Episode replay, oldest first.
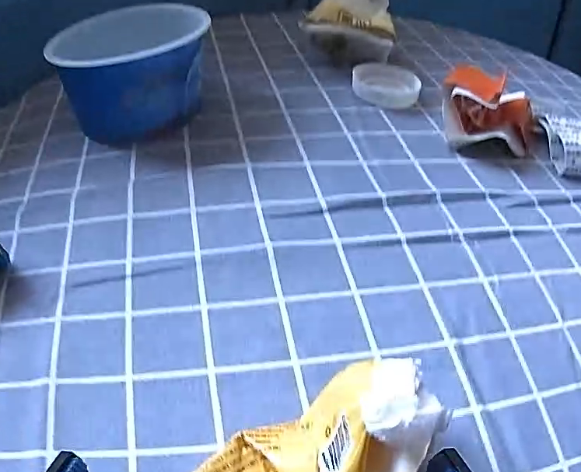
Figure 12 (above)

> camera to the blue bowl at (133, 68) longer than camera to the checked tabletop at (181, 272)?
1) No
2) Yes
2
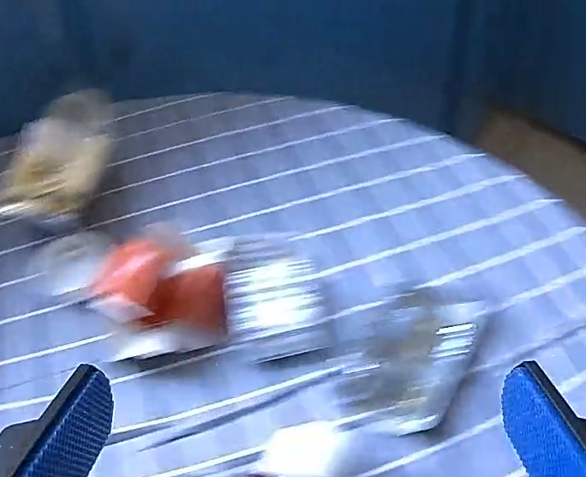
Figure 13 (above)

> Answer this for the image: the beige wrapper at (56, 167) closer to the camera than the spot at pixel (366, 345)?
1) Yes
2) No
2
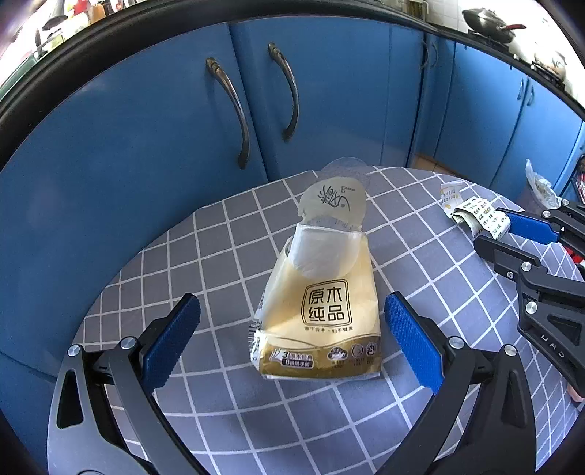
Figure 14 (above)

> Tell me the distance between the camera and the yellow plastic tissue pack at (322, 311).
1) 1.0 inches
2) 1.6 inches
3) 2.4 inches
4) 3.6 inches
4
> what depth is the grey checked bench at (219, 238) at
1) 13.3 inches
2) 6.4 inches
2
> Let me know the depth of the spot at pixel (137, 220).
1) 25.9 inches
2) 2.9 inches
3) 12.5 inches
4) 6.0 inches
4
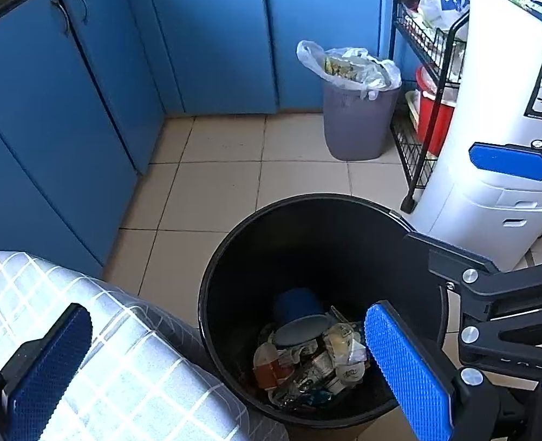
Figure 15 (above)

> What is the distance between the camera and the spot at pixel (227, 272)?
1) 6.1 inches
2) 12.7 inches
2
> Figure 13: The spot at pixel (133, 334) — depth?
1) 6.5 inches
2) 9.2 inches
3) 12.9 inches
2
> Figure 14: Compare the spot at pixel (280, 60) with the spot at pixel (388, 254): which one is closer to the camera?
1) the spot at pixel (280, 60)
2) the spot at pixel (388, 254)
2
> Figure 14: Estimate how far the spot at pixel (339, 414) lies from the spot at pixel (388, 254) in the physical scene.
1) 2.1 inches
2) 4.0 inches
2
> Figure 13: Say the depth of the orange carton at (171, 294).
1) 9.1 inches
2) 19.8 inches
1
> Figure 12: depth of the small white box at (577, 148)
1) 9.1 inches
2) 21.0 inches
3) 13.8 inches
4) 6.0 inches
1
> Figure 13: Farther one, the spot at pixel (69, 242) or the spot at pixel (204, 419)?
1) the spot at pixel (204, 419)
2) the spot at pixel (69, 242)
2
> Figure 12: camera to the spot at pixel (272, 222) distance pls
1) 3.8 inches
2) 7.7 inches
2
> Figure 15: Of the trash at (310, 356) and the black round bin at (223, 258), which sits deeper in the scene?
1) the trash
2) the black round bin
1
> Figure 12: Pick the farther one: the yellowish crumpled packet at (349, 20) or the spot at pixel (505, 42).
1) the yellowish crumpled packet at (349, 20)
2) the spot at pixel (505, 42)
2
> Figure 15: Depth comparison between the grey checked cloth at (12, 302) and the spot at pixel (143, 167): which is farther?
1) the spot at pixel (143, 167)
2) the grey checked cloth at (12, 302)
1
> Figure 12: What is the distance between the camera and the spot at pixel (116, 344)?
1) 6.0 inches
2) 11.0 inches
1
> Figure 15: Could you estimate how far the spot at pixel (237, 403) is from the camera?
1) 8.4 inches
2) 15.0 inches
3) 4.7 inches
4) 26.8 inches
1
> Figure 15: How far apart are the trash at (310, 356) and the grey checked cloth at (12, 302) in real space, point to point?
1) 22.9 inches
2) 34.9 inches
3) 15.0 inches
3
